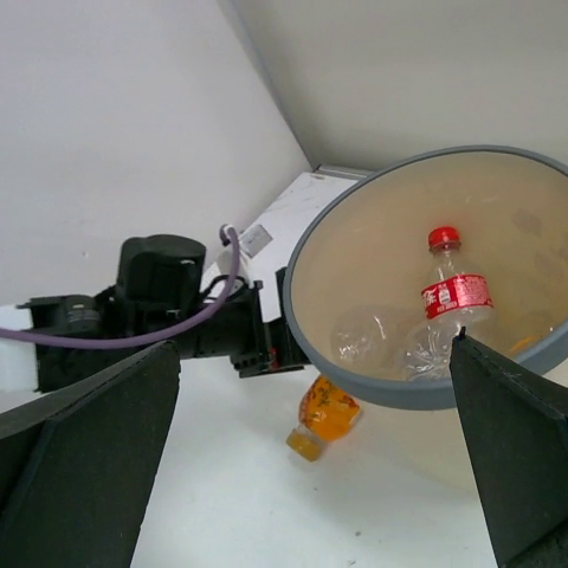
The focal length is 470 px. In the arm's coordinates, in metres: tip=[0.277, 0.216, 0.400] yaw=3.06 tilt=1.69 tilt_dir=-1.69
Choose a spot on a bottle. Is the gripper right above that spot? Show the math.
Bottle: pixel (327, 414)
Where the gripper would land: below the image
Offset right in the image ≈ -0.124 m
Offset up in the image ≈ 0.190 m
Image right, in the arm's axes = (cos(yaw), sin(yaw)) = (cos(3.06), sin(3.06)) = (-0.997, 0.082)
Image up, in the arm's axes = (-sin(yaw), cos(yaw)) = (-0.082, -0.997)
Move = offset right * image right + offset up * image up = -0.124 * (-0.997, 0.082) + 0.190 * (-0.082, -0.997) = (0.108, -0.200) m
Target = tip + move = (0.277, 0.216) + (0.108, -0.200) = (0.385, 0.016) m
Distance to move = sqrt(0.108^2 + (-0.200)^2) = 0.227 m
Lined up (within 0.02 m)? 0.227 >= 0.02, so no
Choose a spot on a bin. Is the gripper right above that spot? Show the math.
Bin: pixel (533, 221)
Where the gripper would land: below the image
Offset right in the image ≈ 0.127 m
Offset up in the image ≈ 0.247 m
Image right, in the arm's axes = (cos(yaw), sin(yaw)) = (cos(3.06), sin(3.06)) = (-0.997, 0.082)
Image up, in the arm's axes = (-sin(yaw), cos(yaw)) = (-0.082, -0.997)
Move = offset right * image right + offset up * image up = 0.127 * (-0.997, 0.082) + 0.247 * (-0.082, -0.997) = (-0.147, -0.236) m
Target = tip + move = (0.277, 0.216) + (-0.147, -0.236) = (0.130, -0.020) m
Distance to move = sqrt((-0.147)^2 + (-0.236)^2) = 0.278 m
Lined up (within 0.02 m)? 0.278 >= 0.02, so no
